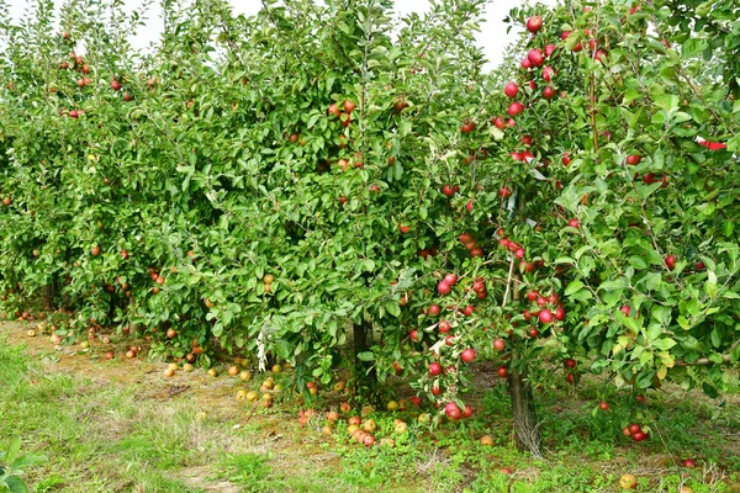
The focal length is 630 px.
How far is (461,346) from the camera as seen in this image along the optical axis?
3287 millimetres

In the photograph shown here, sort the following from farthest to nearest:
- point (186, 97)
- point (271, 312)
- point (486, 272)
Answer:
point (186, 97) → point (271, 312) → point (486, 272)

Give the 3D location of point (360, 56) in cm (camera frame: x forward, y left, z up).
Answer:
(362, 5, 110)

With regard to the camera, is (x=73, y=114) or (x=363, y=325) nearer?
(x=363, y=325)

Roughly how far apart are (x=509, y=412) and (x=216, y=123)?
296 cm

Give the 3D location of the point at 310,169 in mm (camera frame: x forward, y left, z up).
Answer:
(4250, 406, 524)

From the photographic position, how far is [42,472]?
338 cm

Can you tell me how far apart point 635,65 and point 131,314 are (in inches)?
187

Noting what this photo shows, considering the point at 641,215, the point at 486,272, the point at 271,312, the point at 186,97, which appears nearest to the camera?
the point at 641,215

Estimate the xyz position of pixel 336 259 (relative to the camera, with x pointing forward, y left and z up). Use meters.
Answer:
(3.76, 0.20, -0.08)

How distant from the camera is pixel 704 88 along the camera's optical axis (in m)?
2.80

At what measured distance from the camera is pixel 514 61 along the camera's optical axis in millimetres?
4391

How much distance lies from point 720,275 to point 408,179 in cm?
178

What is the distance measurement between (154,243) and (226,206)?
905 millimetres

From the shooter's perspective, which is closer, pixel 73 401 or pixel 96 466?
pixel 96 466

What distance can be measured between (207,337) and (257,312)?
4.66ft

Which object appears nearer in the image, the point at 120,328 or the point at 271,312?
the point at 271,312

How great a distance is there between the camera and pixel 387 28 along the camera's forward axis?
3.58 metres

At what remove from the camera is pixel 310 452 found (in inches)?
148

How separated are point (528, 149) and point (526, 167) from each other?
167 millimetres

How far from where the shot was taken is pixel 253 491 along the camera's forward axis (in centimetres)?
321

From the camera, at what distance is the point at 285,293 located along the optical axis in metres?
3.90

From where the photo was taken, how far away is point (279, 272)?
4082 millimetres
